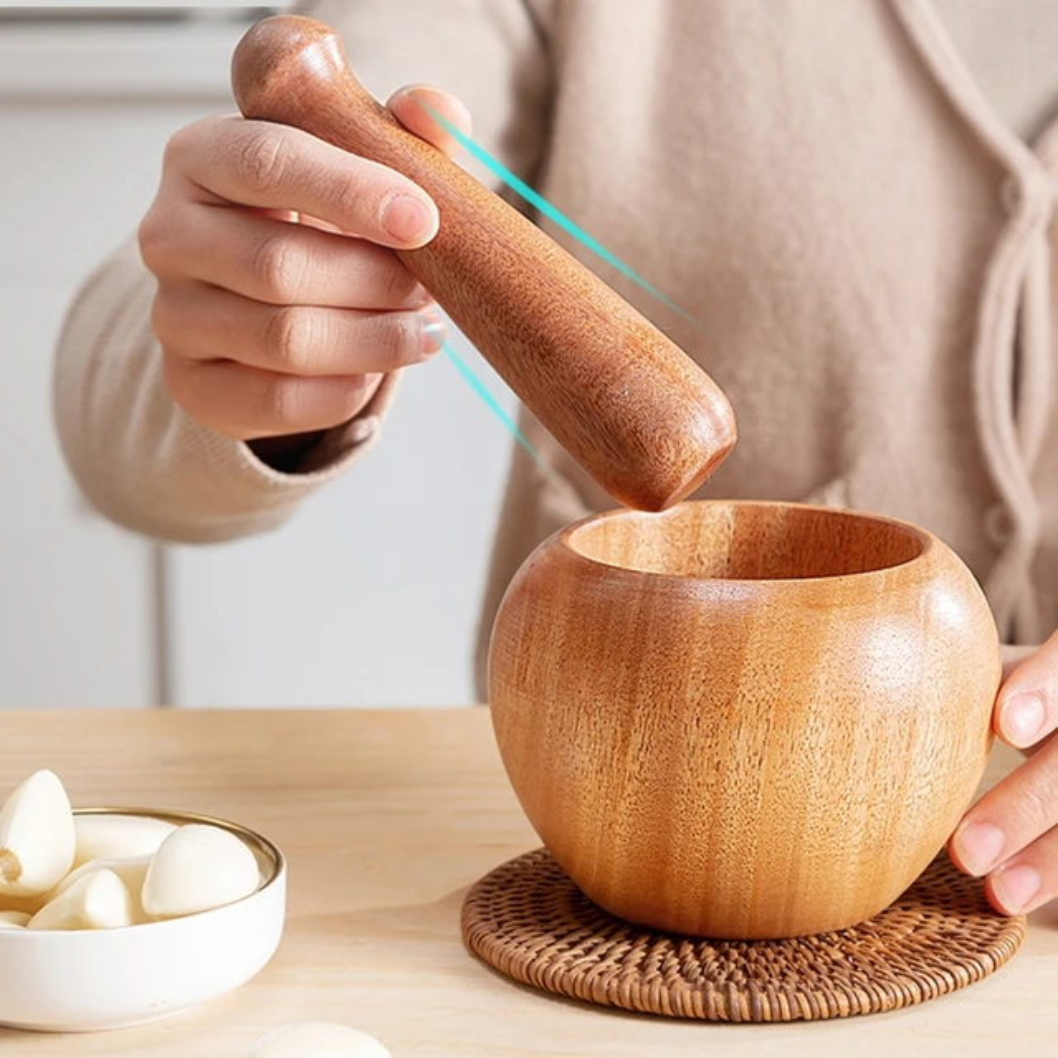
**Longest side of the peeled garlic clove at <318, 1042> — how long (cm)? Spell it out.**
three centimetres

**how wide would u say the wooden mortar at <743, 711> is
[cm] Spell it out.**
eleven centimetres

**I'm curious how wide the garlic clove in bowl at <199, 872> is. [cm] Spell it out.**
two centimetres

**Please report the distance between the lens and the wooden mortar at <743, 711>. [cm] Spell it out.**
fifty-three centimetres

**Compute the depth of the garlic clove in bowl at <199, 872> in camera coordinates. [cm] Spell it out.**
fifty-two centimetres

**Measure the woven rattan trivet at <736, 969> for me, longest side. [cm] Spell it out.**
twelve centimetres

